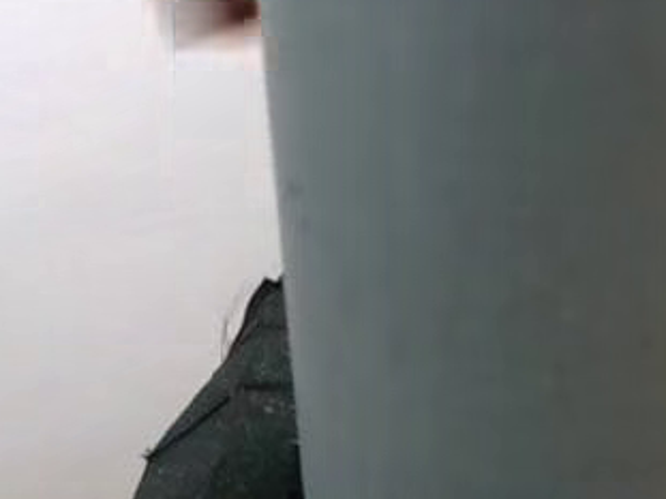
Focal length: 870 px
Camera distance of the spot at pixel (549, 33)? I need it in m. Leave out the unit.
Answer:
0.044
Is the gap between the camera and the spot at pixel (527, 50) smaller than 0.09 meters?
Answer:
yes
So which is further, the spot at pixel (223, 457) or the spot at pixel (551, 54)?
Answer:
spot at pixel (223, 457)
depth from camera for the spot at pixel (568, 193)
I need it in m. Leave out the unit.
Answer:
0.047
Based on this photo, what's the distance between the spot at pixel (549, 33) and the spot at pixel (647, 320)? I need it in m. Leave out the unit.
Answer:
0.018
